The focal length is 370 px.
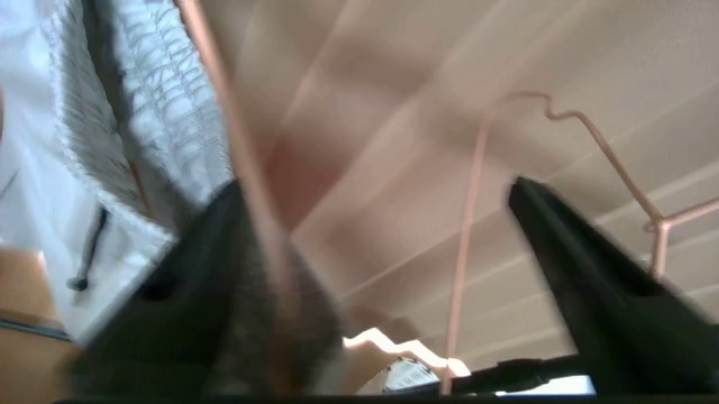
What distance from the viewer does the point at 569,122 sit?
445mm

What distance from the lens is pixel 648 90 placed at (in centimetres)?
40.5

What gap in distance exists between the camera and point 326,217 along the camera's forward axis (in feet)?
2.050

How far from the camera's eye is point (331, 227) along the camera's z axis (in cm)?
64.3

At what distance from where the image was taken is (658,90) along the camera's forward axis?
0.405 metres
